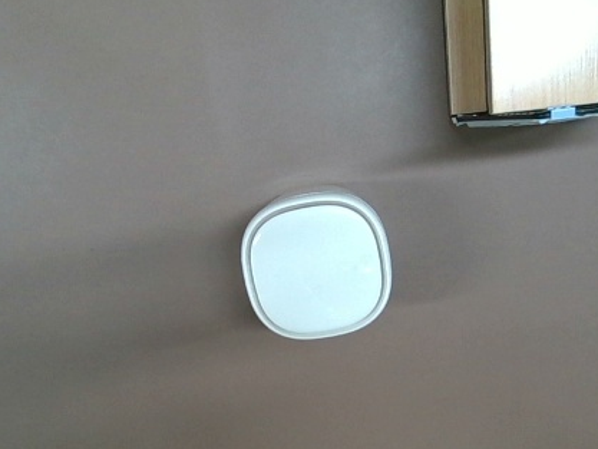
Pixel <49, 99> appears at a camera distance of 62.7 centimeters.
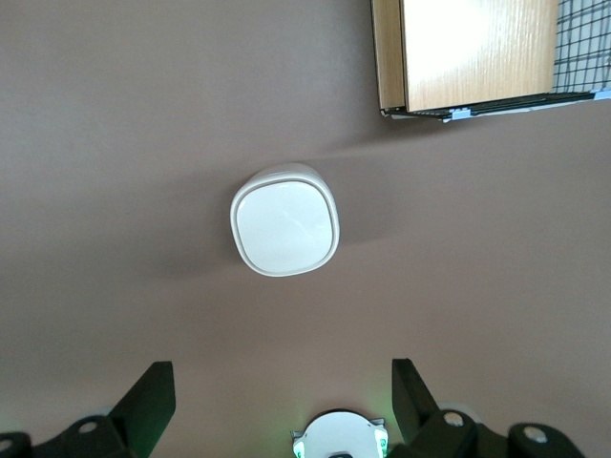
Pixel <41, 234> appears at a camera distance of 60.6 centimeters.
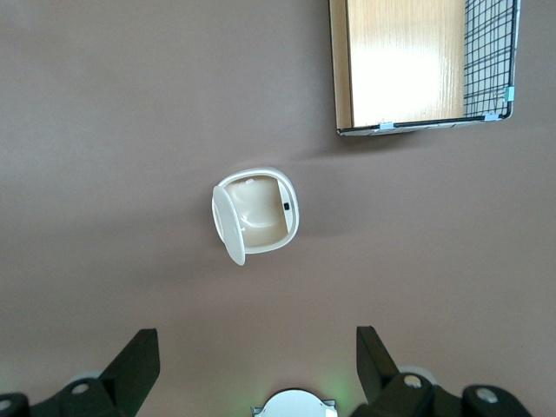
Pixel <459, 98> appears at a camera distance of 46.6 centimeters.
